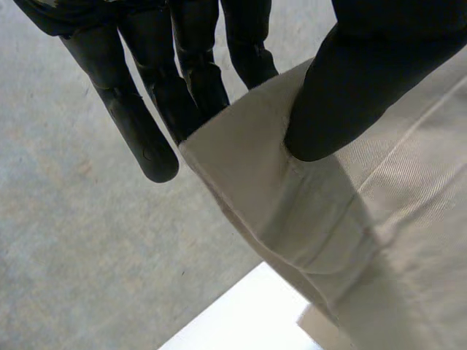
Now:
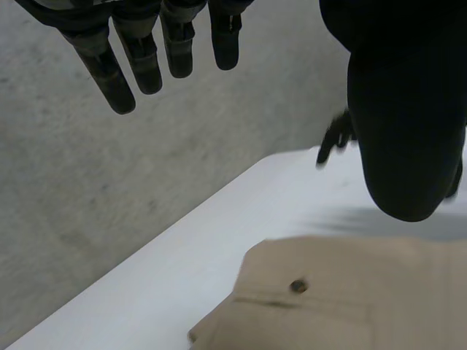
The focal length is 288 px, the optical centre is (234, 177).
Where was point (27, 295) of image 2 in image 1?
[235, 253]
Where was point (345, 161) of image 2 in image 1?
out of view
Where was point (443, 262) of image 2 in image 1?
out of view
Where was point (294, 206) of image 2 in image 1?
out of view
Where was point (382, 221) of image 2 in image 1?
out of view
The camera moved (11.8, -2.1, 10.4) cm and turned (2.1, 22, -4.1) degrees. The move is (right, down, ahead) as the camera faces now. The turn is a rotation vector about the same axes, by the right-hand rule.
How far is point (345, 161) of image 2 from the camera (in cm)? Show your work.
Same point in image 1: out of view, so can't triangulate
Depth ≈ 64.5 cm
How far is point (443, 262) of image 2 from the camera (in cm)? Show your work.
Same point in image 1: out of view, so can't triangulate
Depth ≈ 30.5 cm
